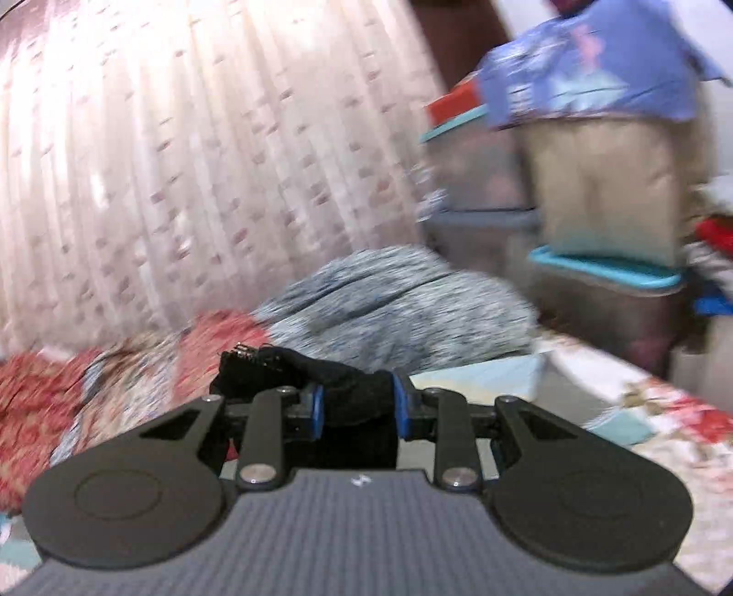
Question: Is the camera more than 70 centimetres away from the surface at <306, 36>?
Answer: yes

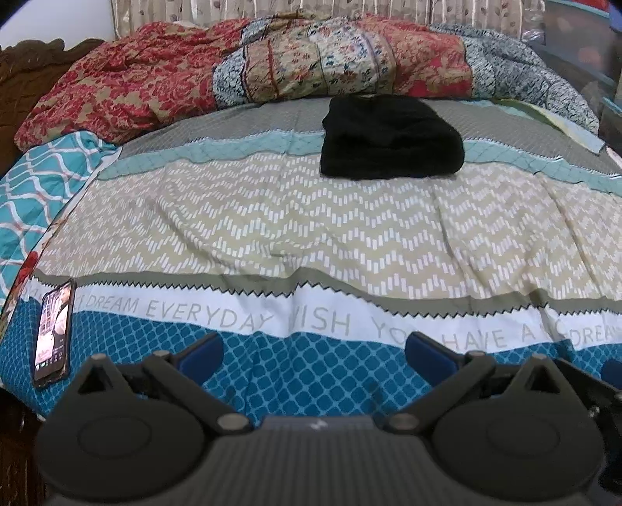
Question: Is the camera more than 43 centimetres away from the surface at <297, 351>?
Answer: no

